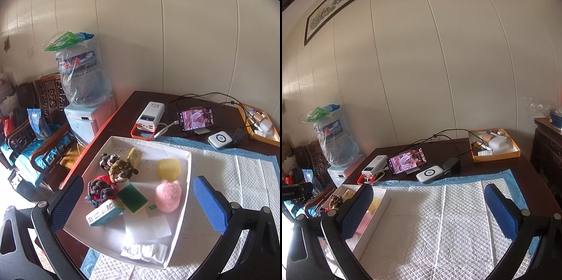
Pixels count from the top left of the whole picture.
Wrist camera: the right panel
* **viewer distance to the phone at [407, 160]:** 54 cm.
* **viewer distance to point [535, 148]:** 63 cm.
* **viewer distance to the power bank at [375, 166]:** 57 cm.
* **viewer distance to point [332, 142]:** 76 cm.
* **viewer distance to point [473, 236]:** 23 cm.
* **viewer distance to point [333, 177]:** 85 cm.
